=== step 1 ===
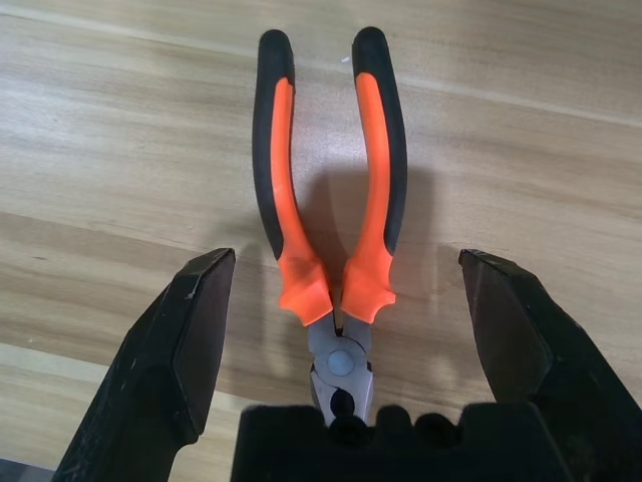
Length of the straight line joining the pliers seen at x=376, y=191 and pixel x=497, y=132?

5.1 cm

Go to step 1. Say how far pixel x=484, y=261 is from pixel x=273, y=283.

7.9 cm

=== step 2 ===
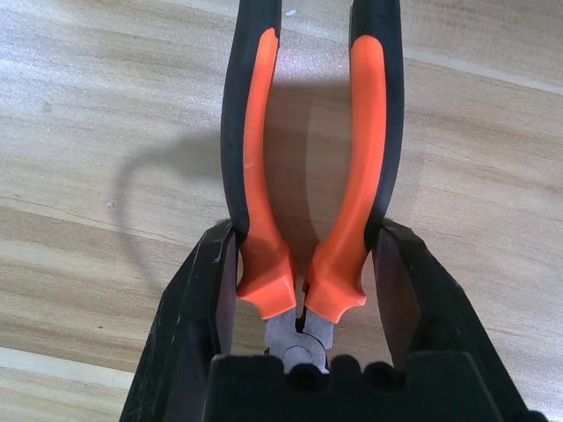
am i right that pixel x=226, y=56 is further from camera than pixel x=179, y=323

yes

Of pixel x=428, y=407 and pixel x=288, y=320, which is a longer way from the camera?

pixel x=288, y=320

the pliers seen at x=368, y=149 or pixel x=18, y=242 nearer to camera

the pliers seen at x=368, y=149

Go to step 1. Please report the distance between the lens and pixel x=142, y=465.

7.0 cm

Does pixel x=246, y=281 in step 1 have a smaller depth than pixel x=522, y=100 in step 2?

no

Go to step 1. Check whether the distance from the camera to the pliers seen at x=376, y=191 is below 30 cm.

yes

